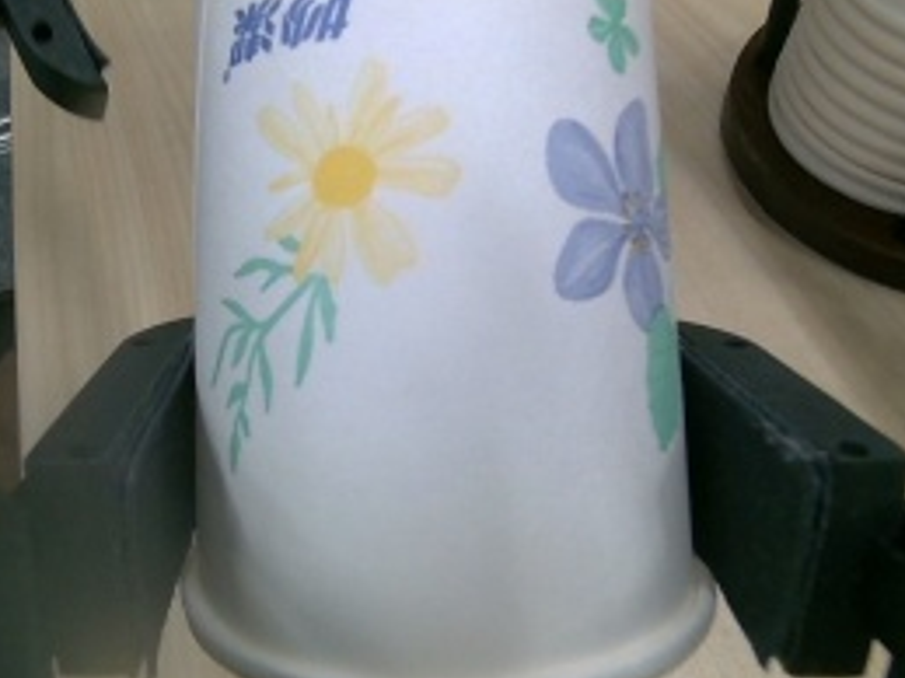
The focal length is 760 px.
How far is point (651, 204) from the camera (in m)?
0.07
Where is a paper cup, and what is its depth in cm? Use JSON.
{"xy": [445, 571], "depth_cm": 6.3}
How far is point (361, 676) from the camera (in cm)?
6.4
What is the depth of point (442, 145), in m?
0.06
